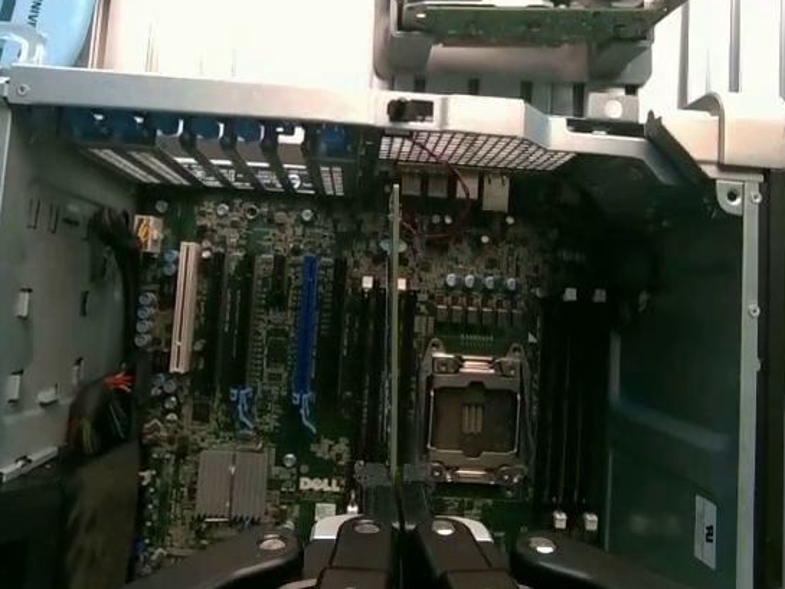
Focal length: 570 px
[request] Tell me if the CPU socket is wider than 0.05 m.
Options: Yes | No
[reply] Yes
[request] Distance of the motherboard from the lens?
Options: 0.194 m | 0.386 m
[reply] 0.386 m
